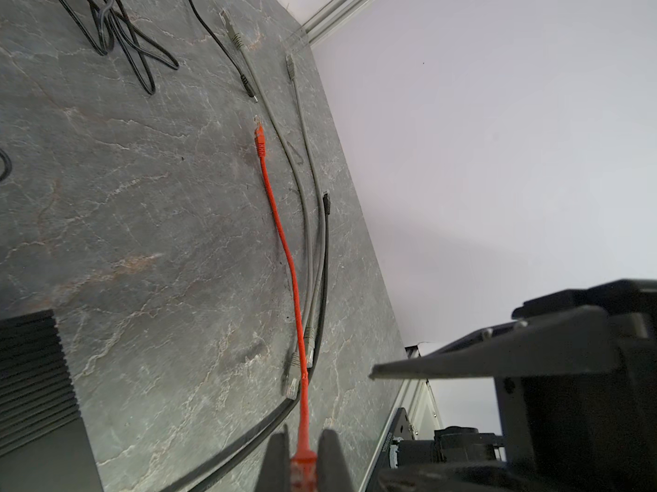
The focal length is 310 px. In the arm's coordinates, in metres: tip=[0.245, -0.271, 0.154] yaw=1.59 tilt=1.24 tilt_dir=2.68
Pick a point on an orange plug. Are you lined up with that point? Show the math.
Orange plug: pixel (301, 486)
Where the gripper would land if lowered straight down: (102, 463)
Offset right in the image ≈ -0.005 m (as if seen from straight overhead; perspective puts the point's pixel right of the landing spot)
Offset up in the image ≈ -0.007 m
Image right, in the arm's axes = (cos(yaw), sin(yaw)) = (cos(1.59), sin(1.59)) = (-0.019, 1.000)
Image up, in the arm's axes = (-sin(yaw), cos(yaw)) = (-1.000, -0.019)
Move = offset right * image right + offset up * image up = -0.005 * (-0.019, 1.000) + (-0.007) * (-1.000, -0.019) = (0.007, -0.005) m
New position = tip + move = (0.245, -0.271) + (0.007, -0.005) = (0.252, -0.276) m
Distance to move = sqrt(0.007^2 + (-0.005)^2) = 0.009 m
Lined up (within 0.02 m)? 0.009 < 0.02, so yes
